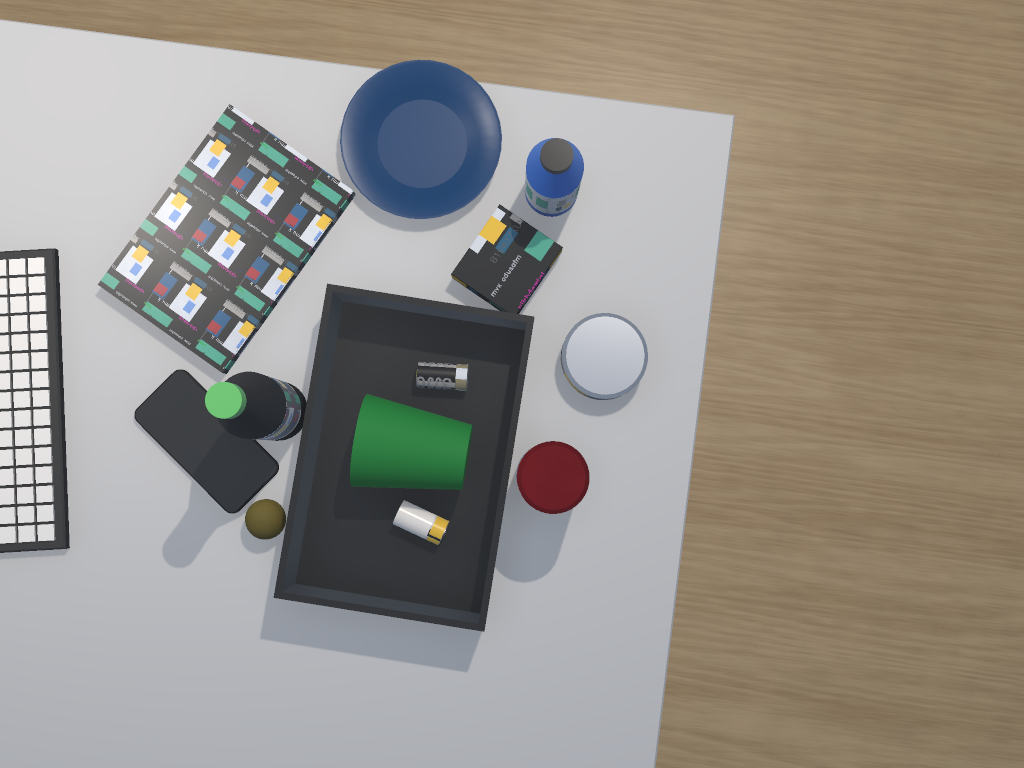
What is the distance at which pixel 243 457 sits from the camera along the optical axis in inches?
46.81

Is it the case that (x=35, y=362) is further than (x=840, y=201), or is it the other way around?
(x=840, y=201)

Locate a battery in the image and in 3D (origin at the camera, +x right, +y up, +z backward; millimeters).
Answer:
(421, 522), at (-89, -135, -1165)

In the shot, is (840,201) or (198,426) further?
(840,201)

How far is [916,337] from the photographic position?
1.815 m

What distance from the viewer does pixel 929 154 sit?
1.833 m

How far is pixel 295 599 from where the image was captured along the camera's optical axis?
3.656ft

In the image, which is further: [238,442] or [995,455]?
[995,455]

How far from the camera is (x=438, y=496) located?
1.192 metres

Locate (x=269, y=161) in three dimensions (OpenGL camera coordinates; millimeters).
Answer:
(-244, 223, -1196)

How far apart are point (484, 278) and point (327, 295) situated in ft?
0.514

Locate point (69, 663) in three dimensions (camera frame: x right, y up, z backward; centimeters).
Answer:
(-44.0, -27.8, -118.4)

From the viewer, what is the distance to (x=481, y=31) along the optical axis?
1843 mm

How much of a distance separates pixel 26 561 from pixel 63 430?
0.446 feet

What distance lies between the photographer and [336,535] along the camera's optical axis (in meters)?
1.190

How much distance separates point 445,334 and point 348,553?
0.786 ft

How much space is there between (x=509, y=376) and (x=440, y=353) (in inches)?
2.89

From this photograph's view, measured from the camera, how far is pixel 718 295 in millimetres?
1819

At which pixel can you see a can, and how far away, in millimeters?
(552, 477), 1075 millimeters
